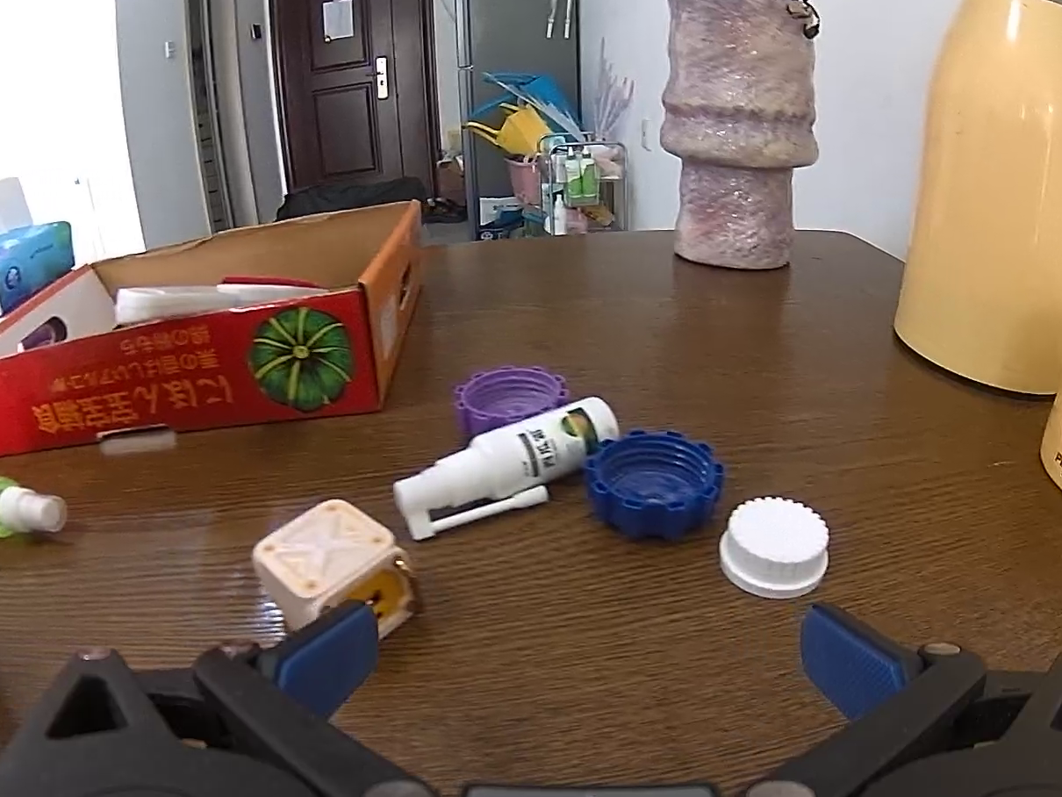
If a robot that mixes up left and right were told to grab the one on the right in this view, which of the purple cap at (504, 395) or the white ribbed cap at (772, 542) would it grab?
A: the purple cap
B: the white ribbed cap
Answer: A
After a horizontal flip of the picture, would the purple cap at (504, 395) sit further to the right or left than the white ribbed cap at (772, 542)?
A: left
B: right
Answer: B
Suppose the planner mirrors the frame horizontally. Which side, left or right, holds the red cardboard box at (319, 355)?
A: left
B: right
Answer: B
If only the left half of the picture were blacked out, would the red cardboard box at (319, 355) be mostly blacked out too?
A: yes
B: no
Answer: A
